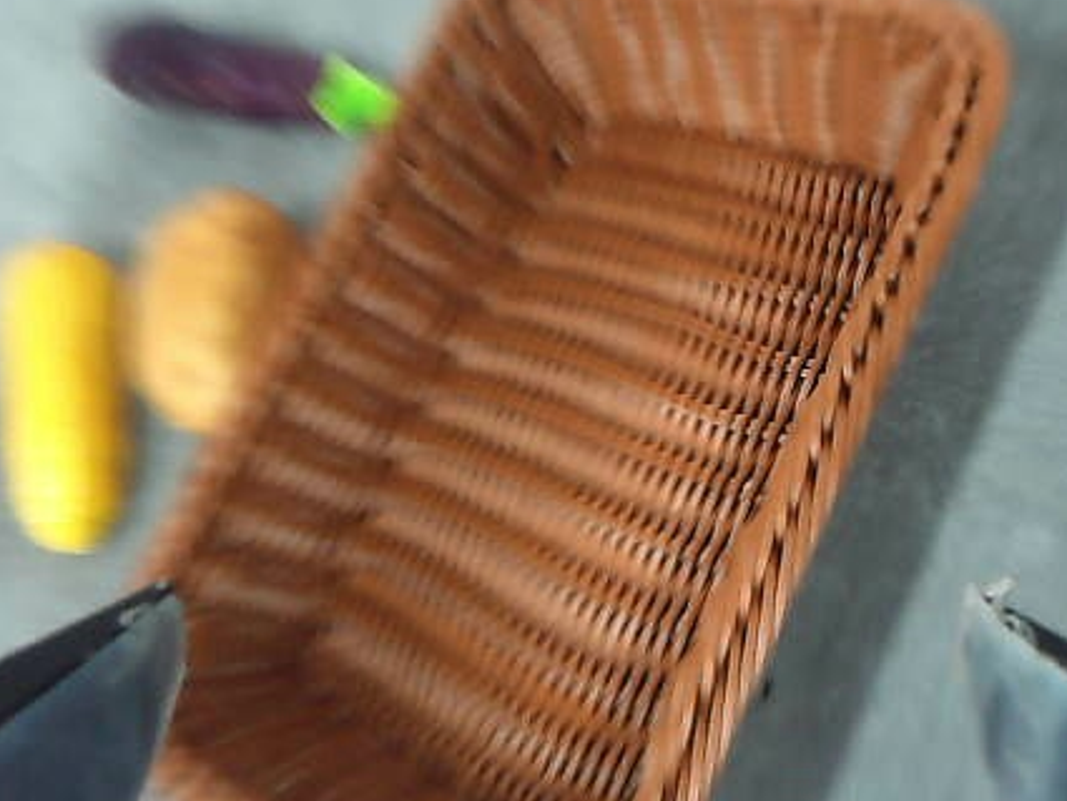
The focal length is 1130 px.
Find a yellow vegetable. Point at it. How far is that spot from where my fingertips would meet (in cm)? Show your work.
Where the fingertips would meet: pixel (596, 616), depth ≈ 13.4 cm
Yellow vegetable: pixel (56, 300), depth ≈ 45.5 cm
Forward = object depth − fingertip depth = 45.5 − 13.4 = 32.1 cm
Right of the fingertips ≈ -21.6 cm
Down from the fingertips ≈ -6.5 cm
Total distance = √(forward² + right² + down²) = √(32.1² + (-21.6)² + (-6.5)²) = 39.2 cm
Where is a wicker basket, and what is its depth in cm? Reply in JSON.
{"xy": [485, 551], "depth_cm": 37.6}
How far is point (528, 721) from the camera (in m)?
0.350
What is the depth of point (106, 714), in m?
0.099
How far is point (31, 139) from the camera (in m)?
0.555
